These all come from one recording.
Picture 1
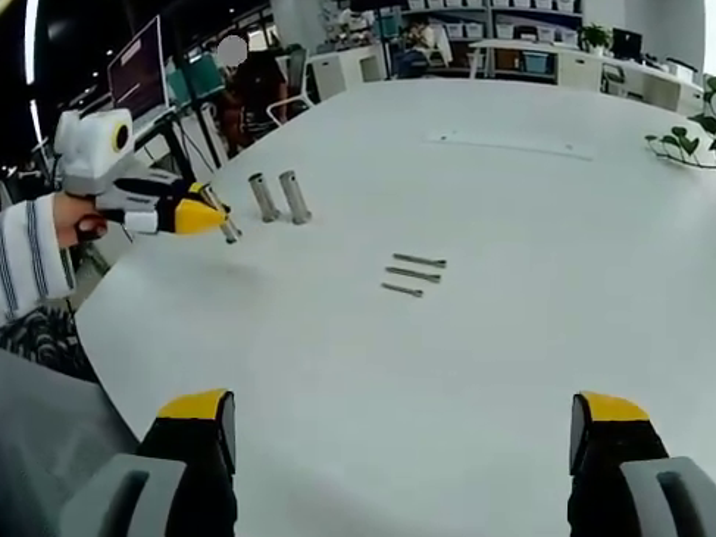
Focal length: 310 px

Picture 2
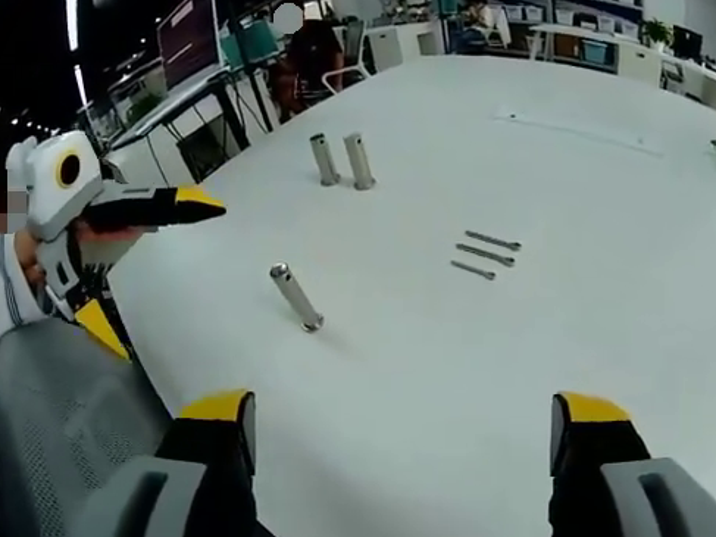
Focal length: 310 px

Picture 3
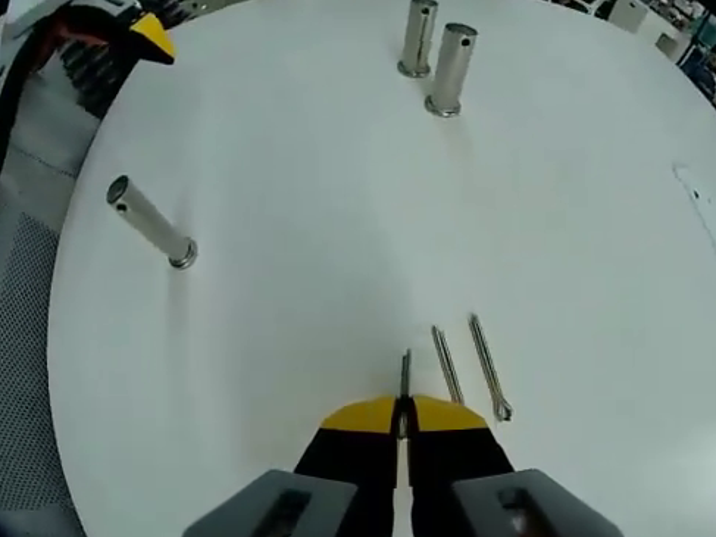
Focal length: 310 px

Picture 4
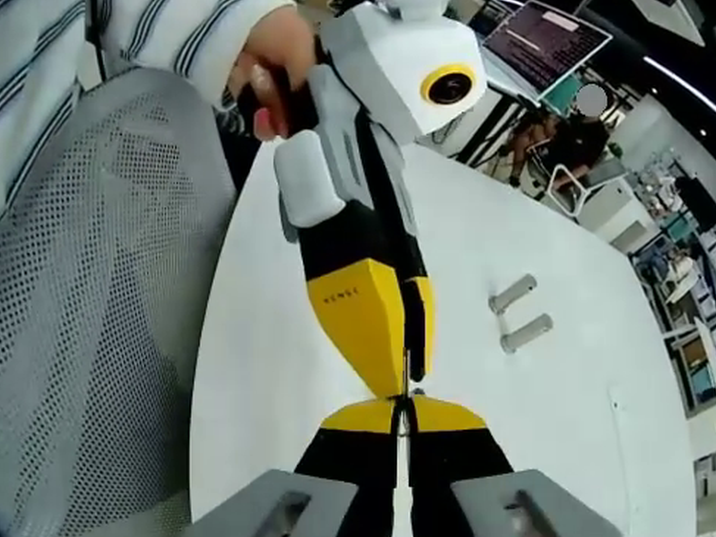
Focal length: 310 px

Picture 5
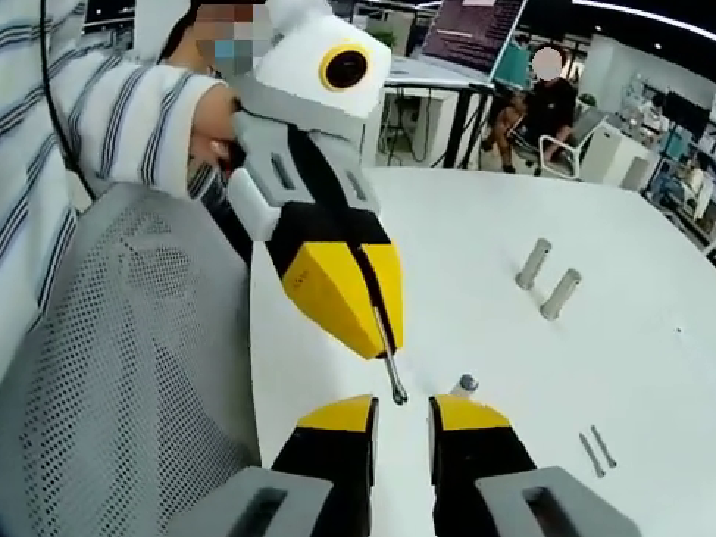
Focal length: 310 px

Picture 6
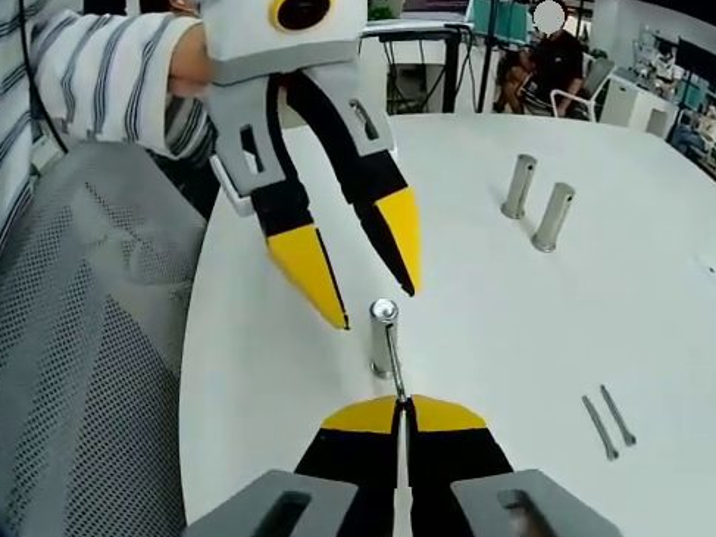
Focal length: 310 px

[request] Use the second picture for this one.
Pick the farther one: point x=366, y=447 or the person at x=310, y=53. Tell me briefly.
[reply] It's the person at x=310, y=53.
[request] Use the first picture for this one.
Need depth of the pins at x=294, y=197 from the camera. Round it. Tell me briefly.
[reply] The depth is 36 centimeters.
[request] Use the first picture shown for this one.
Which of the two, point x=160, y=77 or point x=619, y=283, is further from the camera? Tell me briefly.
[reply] Point x=160, y=77.
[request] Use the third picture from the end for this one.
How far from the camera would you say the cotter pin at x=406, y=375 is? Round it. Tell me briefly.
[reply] It's 11 centimeters away.
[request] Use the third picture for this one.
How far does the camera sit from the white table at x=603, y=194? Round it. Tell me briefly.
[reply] It's about 16 centimeters away.
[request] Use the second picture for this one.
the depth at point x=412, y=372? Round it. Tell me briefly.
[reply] Estimated at 19 centimeters.
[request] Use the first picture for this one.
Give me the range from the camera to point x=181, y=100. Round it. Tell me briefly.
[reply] About 154 centimeters from the camera.
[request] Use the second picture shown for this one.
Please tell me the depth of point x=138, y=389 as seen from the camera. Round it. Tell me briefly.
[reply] Estimated at 25 centimeters.
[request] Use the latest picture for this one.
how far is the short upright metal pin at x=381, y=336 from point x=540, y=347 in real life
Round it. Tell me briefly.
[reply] Estimated: 12 centimeters.
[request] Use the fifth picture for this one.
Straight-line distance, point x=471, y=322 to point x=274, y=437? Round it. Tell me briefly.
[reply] Estimated: 21 centimeters.
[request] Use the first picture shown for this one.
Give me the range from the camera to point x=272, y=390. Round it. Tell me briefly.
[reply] Around 22 centimeters.
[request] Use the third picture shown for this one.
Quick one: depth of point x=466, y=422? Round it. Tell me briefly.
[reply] Depth: 9 centimeters.
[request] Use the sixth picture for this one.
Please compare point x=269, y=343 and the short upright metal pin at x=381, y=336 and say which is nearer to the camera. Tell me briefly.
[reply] the short upright metal pin at x=381, y=336
